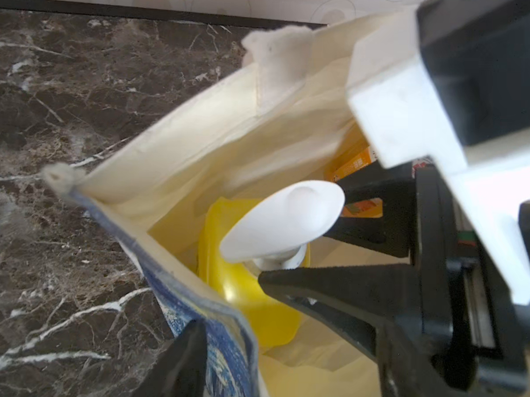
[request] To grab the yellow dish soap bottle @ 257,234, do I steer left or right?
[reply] Left.
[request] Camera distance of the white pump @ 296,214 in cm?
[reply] 13 centimeters.
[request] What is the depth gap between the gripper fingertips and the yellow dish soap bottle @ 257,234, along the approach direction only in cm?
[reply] 4 centimeters.
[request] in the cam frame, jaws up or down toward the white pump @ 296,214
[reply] Up.
